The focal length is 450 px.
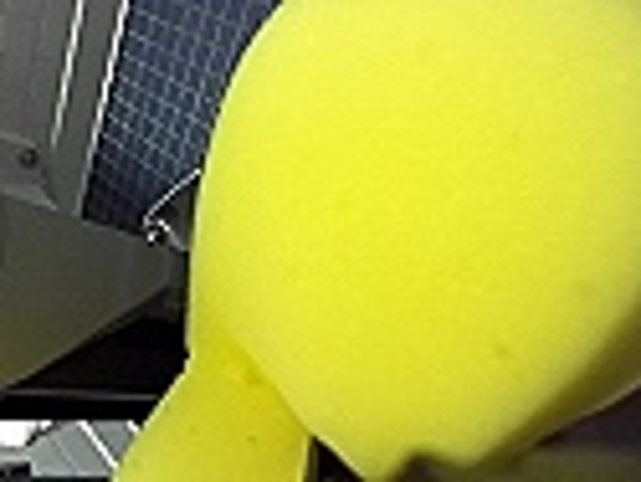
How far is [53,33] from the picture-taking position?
0.959 metres

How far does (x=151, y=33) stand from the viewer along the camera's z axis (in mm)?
1017

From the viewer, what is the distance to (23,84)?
3.154ft

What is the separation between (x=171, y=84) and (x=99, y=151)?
328 millimetres

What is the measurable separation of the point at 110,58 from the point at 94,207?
1.306ft

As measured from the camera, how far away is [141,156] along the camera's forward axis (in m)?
1.079

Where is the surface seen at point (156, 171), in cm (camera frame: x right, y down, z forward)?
(-39.7, -16.8, 105.3)

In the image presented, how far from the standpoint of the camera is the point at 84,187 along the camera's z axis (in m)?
1.223

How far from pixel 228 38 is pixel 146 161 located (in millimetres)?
367

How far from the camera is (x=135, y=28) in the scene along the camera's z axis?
3.423 ft

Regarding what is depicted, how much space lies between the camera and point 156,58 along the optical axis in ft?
3.337

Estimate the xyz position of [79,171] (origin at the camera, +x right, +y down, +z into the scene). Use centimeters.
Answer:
(-66.8, -19.3, 118.6)

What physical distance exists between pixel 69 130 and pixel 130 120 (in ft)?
0.569

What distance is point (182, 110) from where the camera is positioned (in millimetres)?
988
